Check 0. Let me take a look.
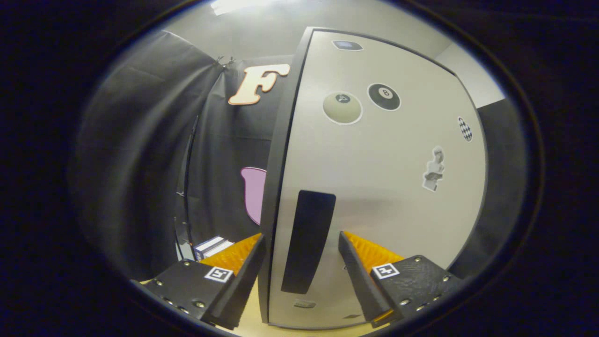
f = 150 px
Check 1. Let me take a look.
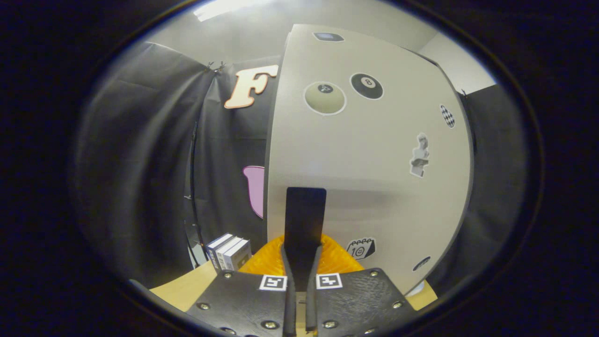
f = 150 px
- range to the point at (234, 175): 0.630 m
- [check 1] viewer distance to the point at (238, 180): 0.630 m
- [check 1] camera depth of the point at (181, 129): 0.521 m
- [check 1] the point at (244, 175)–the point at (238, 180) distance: 0.043 m
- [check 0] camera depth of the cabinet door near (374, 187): 0.147 m
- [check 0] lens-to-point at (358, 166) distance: 0.149 m
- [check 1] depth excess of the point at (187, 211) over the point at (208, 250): 0.234 m
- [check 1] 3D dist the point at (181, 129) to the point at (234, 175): 0.377 m
